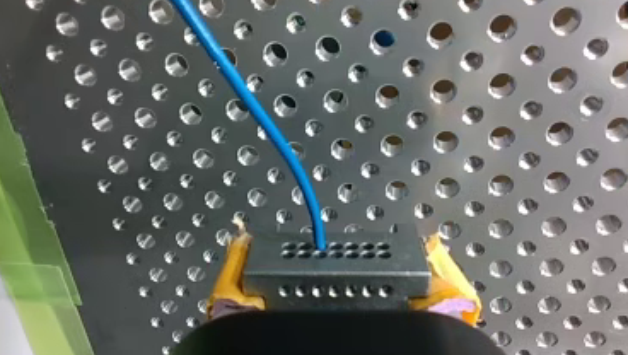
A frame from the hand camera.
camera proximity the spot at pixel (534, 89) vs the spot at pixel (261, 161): The spot at pixel (534, 89)
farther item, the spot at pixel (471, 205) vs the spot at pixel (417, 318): The spot at pixel (471, 205)
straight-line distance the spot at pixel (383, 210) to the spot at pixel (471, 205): 3.6cm
